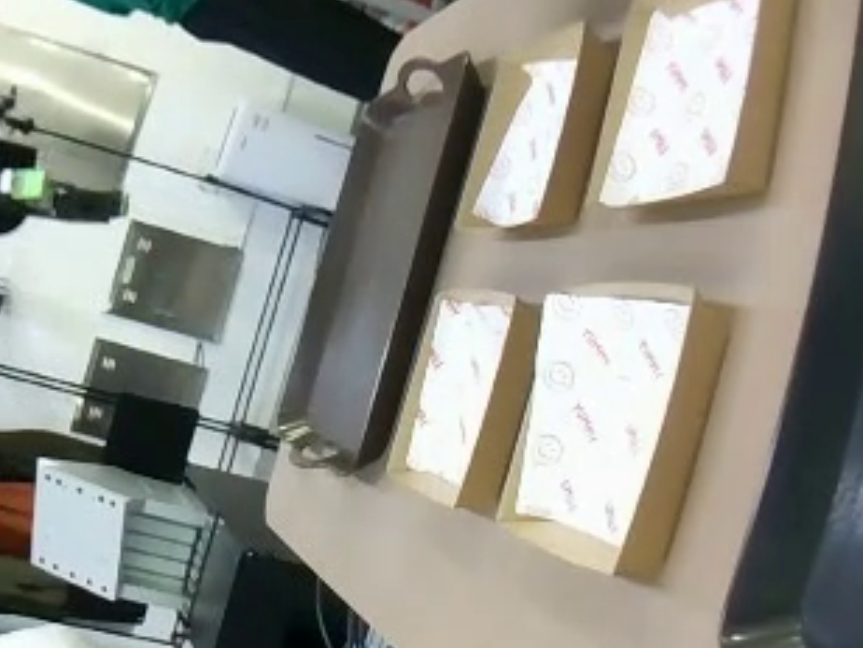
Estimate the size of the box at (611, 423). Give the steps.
Physical size: about 15.3 cm
Endpoints: (578, 563), (644, 284)
Size in pixels = sqrt((644 - 578)^2 + (563 - 284)^2) = 287 px
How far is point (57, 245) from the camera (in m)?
4.102
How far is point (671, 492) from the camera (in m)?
0.476
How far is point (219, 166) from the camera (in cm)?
431.4
